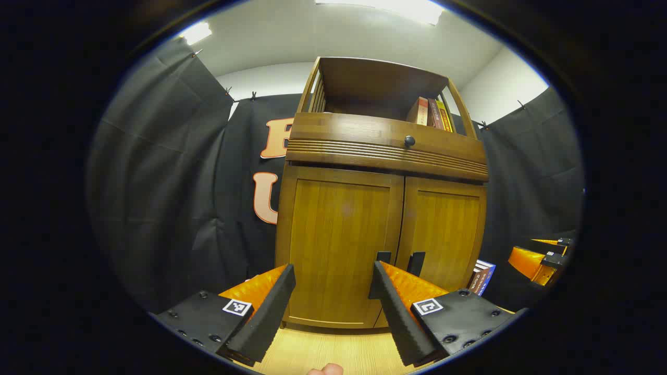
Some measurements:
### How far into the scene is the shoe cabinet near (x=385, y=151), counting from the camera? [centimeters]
35.5 centimetres

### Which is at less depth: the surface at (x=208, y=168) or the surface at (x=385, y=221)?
the surface at (x=385, y=221)

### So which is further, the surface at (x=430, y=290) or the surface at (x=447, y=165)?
the surface at (x=447, y=165)

